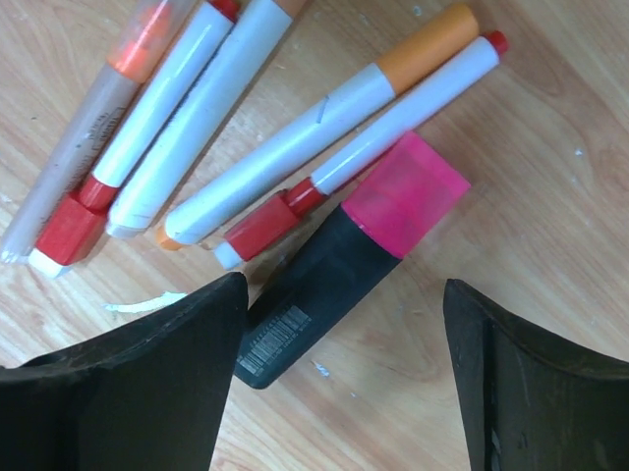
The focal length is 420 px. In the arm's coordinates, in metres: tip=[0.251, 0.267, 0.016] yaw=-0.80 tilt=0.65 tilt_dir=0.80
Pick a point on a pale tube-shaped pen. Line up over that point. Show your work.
Pale tube-shaped pen: at (65, 176)
Where the gripper would land: (343, 283)
Gap right in the image ≈ -0.091 m
Gap up in the image ≈ 0.040 m
Image right, in the arm's axes = (cos(yaw), sin(yaw)) = (cos(-0.80), sin(-0.80)) = (0.697, -0.717)
Image up, in the arm's axes = (-sin(yaw), cos(yaw)) = (0.717, 0.697)
Move = gap right · image right + gap up · image up = -0.091 · (0.697, -0.717) + 0.040 · (0.717, 0.697) = (-0.035, 0.093) m
Target = tip + move = (0.251, 0.267) + (-0.035, 0.093) = (0.216, 0.360) m
Distance to move = √((-0.035)² + 0.093²) = 0.099 m
Lined up already (within 0.02 m)? 0.099 ≥ 0.02, so no
